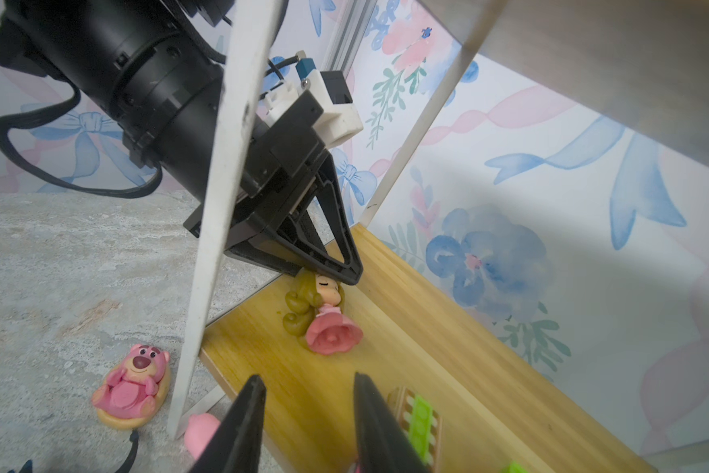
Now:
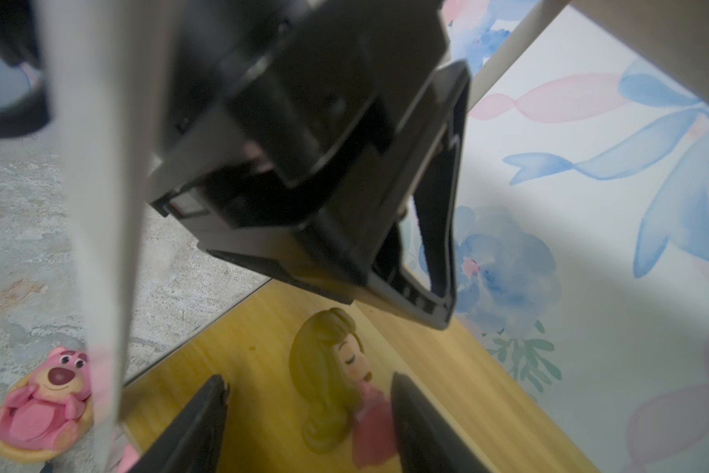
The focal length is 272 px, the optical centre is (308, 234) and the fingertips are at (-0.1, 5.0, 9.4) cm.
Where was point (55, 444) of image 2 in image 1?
[141, 412]
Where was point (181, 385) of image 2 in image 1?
[234, 331]
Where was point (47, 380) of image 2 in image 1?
[132, 365]
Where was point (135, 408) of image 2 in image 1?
[208, 341]
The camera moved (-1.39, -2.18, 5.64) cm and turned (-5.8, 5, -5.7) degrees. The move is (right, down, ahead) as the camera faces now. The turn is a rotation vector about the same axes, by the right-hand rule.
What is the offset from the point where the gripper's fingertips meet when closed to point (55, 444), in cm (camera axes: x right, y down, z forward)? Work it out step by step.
In image 1: (141, 412)
Lens distortion: small
Without the rotation = (141, 412) rotated by (5.8, -5, 5.7) degrees = (101, 366)
Parallax in y = 366 - 444 = -78 px
Pixels from centre = 366 - 234 = 132 px
Depth = (focal length × move down - pixels from centre × move ahead) / parallax = (272 × (-2.18) - 132 × 5.64) / (-78) = (-592.96 - 744.48) / (-78) = -1337.44 / (-78) = 17.1 cm
Right of the camera ≈ -16.0 cm
Down from the camera ≈ 12.5 cm
From the fingertips = (right, down, depth) - fingertips = (-16.0, 12.5, 17.1) - (-0.1, 5.0, 9.4) = (-15.9, 7.5, 7.7) cm
Would closing now pinch that exact spot? no
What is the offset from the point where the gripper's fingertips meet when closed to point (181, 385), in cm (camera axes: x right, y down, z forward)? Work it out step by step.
In image 1: (234, 331)
Lens distortion: small
Without the rotation = (234, 331) rotated by (5.8, -5, 5.7) degrees = (202, 294)
Parallax in y = 294 - 385 = -91 px
Pixels from centre = 294 - 234 = 60 px
Depth = (focal length × move down - pixels from centre × move ahead) / parallax = (272 × (-2.18) - 60 × 5.64) / (-91) = (-592.96 - 338.4) / (-91) = -931.36 / (-91) = 10.2 cm
Right of the camera ≈ -4.8 cm
Down from the camera ≈ 5.3 cm
From the fingertips = (right, down, depth) - fingertips = (-4.8, 5.3, 10.2) - (-0.1, 5.0, 9.4) = (-4.7, 0.3, 0.8) cm
Would closing now pinch that exact spot? maybe
